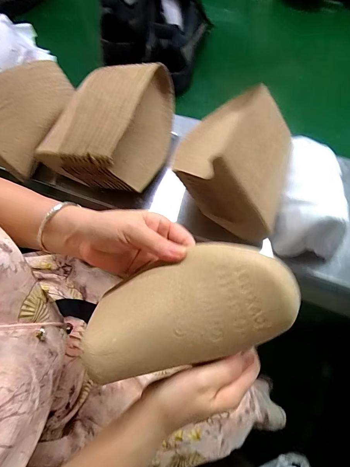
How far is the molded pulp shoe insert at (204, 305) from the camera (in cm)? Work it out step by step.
Opposite edges: (81, 351), (294, 275)
True size ≈ 20.1 cm
Apparent size = √((294 − 81)² + (351 − 275)²) = 226 px
Focal length ≈ 300 px
Depth = focal length × true size ÷ apparent size = 300 × 20.1 ÷ 226 = 26.7 cm
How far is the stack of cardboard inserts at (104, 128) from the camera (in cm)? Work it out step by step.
Opposite edges: (36, 149), (169, 149)
True size ≈ 21.4 cm
Apparent size = 169 − 36 = 133 px
Depth = focal length × true size ÷ apparent size = 300 × 21.4 ÷ 133 = 48.3 cm
